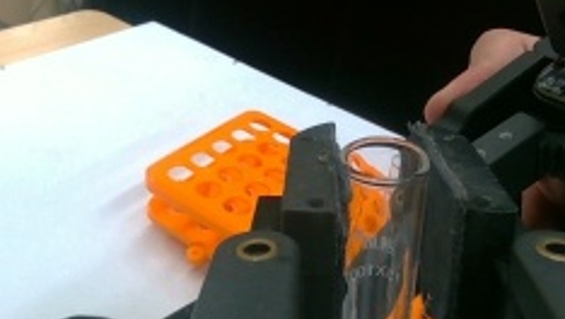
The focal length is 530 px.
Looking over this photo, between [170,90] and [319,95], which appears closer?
[170,90]

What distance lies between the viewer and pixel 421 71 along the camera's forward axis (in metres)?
1.09

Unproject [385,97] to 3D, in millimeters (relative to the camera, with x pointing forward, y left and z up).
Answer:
(1167, -231, 139)

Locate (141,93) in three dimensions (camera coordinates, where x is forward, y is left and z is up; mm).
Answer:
(509, 133, 63)

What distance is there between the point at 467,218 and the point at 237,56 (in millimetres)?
1382

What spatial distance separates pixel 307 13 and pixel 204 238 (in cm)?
97.9

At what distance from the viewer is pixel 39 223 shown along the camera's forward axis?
0.36 meters

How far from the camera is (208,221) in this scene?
322mm

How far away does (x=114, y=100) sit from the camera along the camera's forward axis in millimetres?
491

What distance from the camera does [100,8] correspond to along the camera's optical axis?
58.08 inches

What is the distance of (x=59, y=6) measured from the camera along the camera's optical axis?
1.77 m

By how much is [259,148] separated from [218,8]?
1.09m

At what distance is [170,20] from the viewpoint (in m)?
1.50

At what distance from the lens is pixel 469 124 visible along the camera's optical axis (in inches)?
5.91

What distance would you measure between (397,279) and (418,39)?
3.453ft

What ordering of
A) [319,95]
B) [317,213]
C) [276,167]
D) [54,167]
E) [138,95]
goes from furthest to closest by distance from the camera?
[319,95]
[138,95]
[54,167]
[276,167]
[317,213]

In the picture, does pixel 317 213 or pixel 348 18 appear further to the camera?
pixel 348 18
